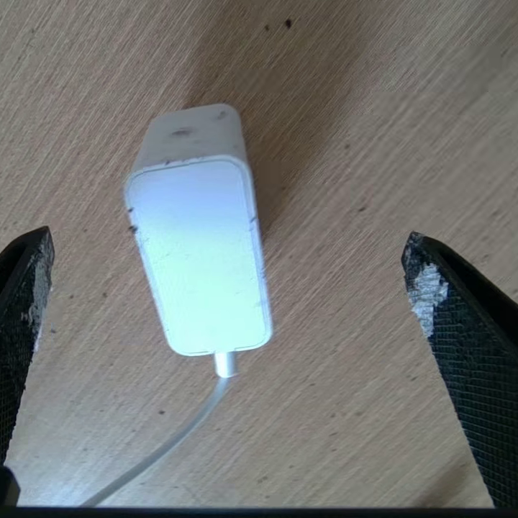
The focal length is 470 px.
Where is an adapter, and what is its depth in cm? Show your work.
Pixel: (198, 238)
Edges: (141, 257), (259, 232)
Span in pixels = sqrt((259 - 141)**2 + (257 - 232)**2) = 121 px
Real span ~ 2.9 cm
Depth = focal length * real span / span in pixels = 470 * 2.9 / 121 = 11.3 cm
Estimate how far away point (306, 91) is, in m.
0.151
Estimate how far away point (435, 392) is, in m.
0.182
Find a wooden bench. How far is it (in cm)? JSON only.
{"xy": [449, 107], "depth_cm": 15.1}
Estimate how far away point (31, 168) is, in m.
0.171
